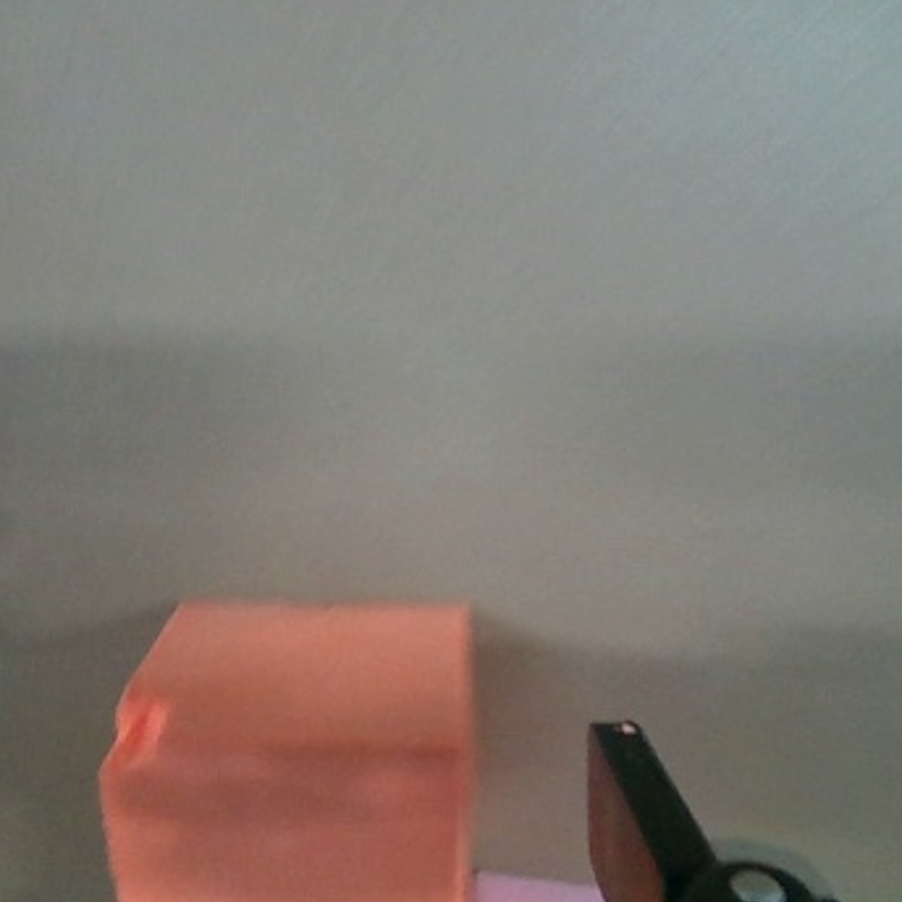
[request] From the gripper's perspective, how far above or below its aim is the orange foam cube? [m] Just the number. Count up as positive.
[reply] -0.007
